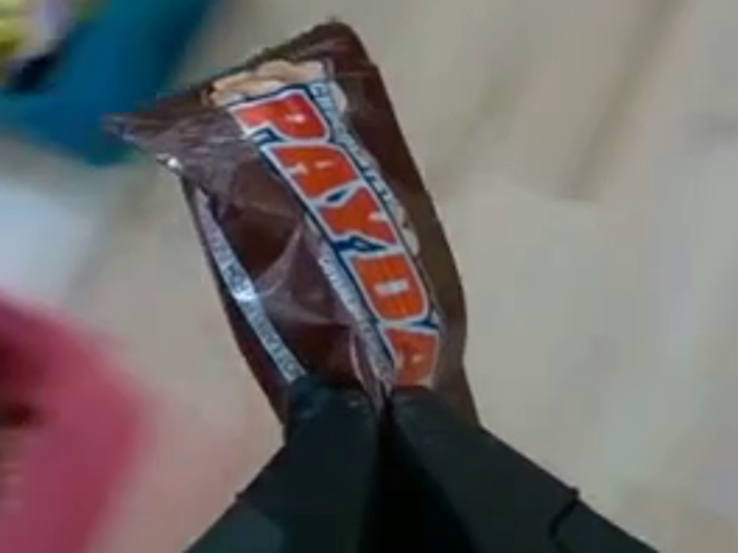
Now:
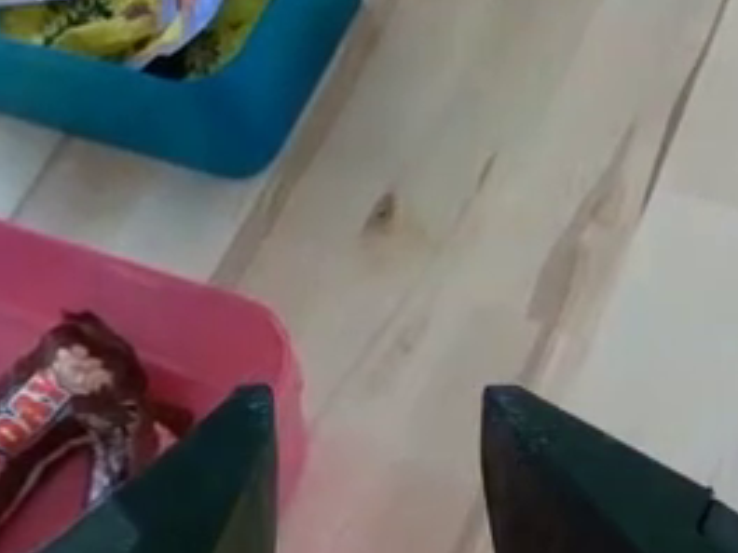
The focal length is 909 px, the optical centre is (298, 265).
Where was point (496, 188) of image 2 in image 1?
hidden
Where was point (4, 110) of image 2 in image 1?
out of view
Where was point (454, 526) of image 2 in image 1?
hidden
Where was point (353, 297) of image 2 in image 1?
[201, 281]
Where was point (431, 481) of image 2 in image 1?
[251, 453]
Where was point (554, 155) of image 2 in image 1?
hidden
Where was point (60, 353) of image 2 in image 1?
out of view
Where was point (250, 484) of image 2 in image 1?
on the gripper
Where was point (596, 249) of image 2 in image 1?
hidden
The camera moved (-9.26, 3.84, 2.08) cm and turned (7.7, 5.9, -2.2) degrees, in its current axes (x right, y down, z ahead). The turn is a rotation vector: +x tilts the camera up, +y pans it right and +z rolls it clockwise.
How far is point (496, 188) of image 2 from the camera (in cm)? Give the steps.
In image 1: hidden, so can't triangulate
Depth ≈ 32.4 cm
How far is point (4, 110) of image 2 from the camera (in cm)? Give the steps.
In image 1: out of view, so can't triangulate
Depth ≈ 38.7 cm
